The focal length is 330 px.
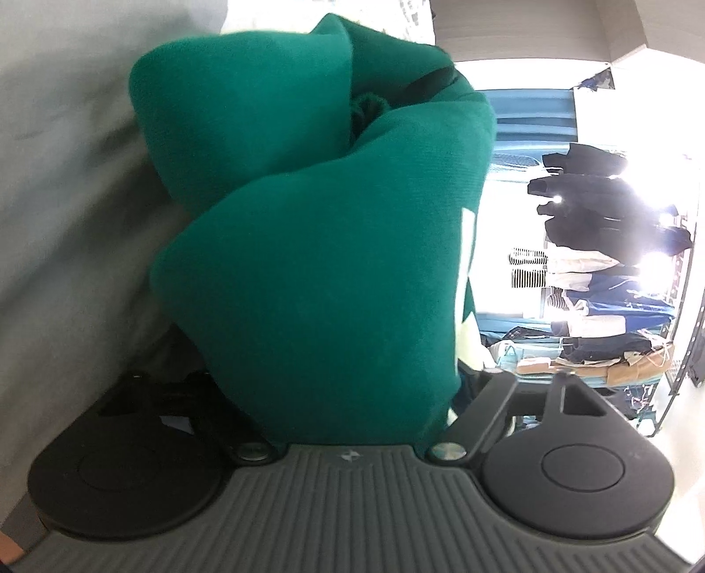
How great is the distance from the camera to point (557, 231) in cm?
127.4

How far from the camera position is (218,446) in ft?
0.201

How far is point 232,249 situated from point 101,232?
0.059 m

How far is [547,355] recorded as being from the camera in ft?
4.887

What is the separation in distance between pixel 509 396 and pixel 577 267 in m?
1.781

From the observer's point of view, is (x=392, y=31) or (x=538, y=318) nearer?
(x=392, y=31)

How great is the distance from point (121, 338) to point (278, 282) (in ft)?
0.226

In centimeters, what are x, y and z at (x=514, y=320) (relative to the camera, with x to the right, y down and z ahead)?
(118.6, 31.8, 221.8)

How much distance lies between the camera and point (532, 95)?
1595mm

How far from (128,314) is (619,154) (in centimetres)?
214.8

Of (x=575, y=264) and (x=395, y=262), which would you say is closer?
(x=395, y=262)

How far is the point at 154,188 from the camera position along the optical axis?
10.0 cm

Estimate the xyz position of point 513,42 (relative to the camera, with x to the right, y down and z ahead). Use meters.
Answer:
(0.647, -0.951, 0.963)

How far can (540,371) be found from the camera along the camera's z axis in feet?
4.713

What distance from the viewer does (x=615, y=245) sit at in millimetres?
1046

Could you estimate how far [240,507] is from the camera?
0.043m

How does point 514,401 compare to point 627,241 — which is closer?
point 514,401
